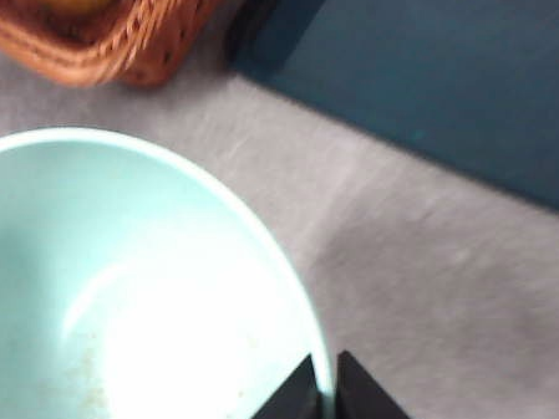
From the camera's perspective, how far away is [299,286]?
105 millimetres

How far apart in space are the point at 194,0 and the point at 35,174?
199 mm

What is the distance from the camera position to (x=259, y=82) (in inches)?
12.32

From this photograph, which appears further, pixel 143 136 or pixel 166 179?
pixel 143 136

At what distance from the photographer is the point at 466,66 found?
28.0 cm

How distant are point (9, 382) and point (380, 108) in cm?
20.3

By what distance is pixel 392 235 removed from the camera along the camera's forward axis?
0.27m

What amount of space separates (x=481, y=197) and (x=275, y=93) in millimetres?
124

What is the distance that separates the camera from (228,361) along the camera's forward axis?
0.532 feet

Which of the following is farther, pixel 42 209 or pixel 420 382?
pixel 420 382

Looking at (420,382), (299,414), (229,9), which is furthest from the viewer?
(229,9)

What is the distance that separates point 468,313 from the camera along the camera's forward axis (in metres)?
0.24

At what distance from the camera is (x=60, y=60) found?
0.913 ft

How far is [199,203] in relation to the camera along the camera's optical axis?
14.4 centimetres

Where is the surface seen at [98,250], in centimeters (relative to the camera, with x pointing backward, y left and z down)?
(-16.3, 5.1, 1.2)

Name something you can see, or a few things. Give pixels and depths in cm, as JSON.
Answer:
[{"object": "teal-green bowl", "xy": [93, 352], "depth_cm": 17.0}]

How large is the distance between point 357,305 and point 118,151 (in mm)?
163

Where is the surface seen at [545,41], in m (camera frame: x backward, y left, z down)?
(-0.272, -0.131, -0.083)
